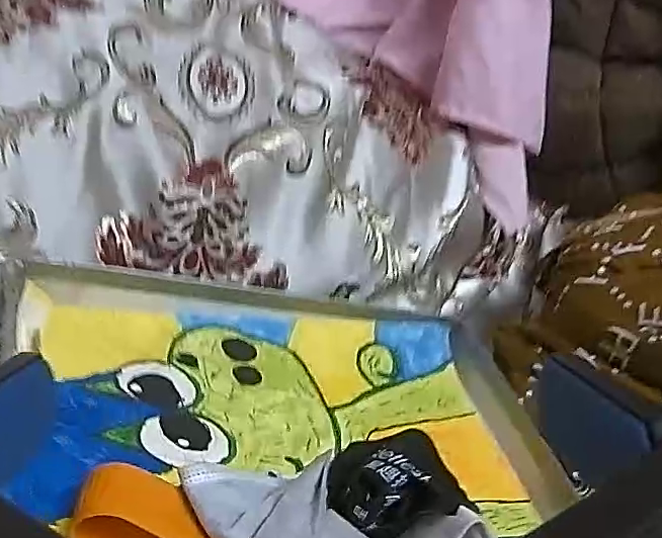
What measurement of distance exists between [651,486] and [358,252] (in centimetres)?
53.5

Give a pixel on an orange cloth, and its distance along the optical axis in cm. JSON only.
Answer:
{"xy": [137, 512], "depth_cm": 34.1}

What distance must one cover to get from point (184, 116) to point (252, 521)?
12.67 inches

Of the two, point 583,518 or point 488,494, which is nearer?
point 583,518

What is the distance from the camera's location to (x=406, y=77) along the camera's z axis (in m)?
0.830

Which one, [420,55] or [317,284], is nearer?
[317,284]

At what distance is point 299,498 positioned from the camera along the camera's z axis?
37.0 cm

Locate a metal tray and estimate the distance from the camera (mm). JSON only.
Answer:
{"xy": [509, 416], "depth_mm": 544}

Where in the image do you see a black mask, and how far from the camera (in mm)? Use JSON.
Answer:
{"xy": [389, 481], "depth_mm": 392}

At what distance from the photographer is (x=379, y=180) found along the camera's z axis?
0.634 metres

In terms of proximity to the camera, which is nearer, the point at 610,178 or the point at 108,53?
the point at 108,53

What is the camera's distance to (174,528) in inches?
13.64

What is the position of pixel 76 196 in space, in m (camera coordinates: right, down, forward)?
(-0.174, -0.047, 0.497)

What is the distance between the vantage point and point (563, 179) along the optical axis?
80.2 centimetres

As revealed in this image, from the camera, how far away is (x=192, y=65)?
58.3 centimetres

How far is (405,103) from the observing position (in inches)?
27.96

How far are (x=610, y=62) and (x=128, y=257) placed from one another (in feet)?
1.871

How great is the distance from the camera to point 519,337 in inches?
22.94

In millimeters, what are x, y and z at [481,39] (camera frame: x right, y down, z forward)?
(155, -230, 735)

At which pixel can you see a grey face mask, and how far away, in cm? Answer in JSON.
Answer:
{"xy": [276, 518], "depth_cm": 35.5}

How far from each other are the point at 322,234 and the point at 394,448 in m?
0.224
